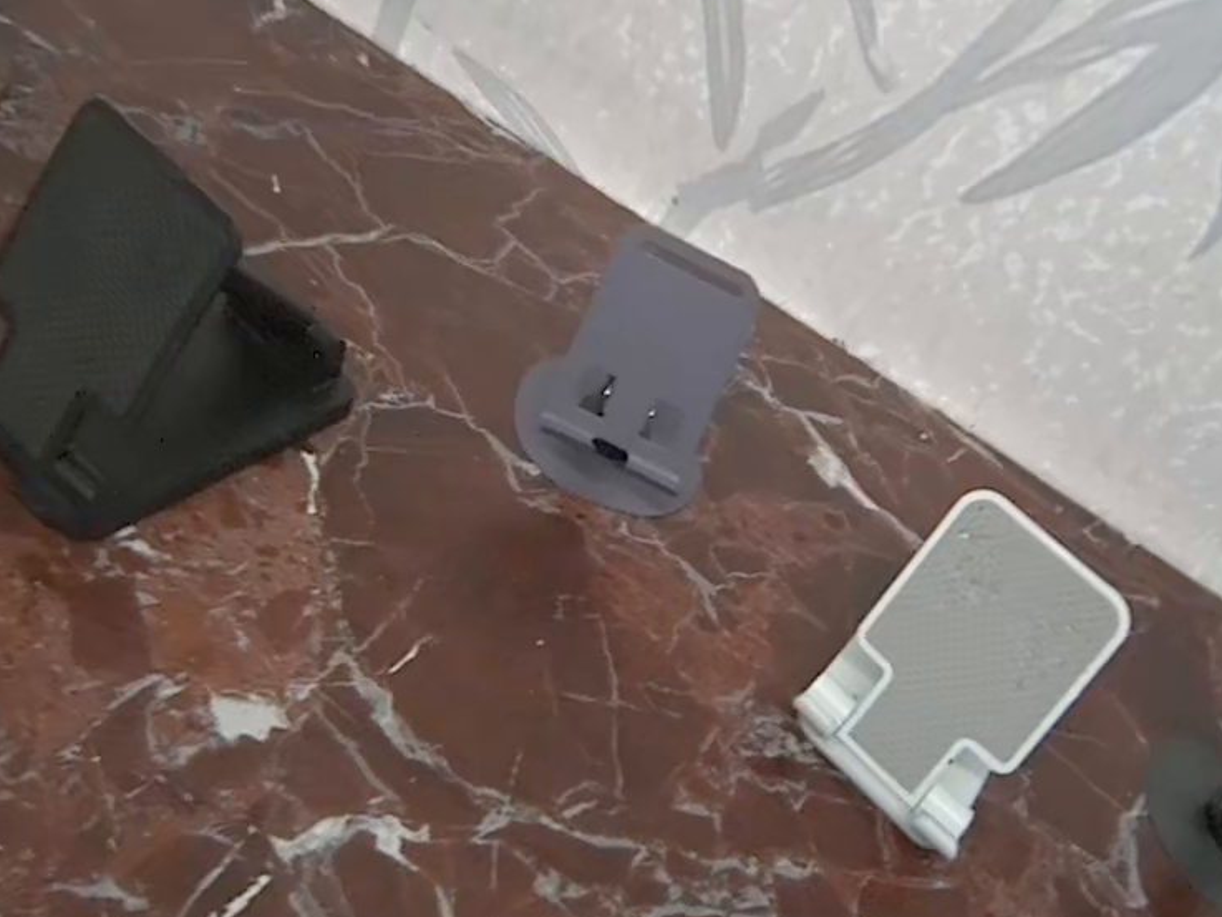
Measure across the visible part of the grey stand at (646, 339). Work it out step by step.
Physical size ≈ 10.5 cm
Endpoints: (585, 496), (684, 243)
Size in pixels = √((684 − 585)² + (496 − 243)²) = 272 px
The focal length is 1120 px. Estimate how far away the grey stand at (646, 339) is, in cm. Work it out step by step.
Distance = focal length × physical size / size in pixels = 1120 × 10.5 / 272 = 43.2 cm
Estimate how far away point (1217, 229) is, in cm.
56.0
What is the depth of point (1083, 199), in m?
0.577
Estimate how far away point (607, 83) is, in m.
0.641
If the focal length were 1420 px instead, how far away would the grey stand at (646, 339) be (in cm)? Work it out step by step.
Distance = focal length × physical size / size in pixels = 1420 × 10.5 / 272 = 54.8 cm
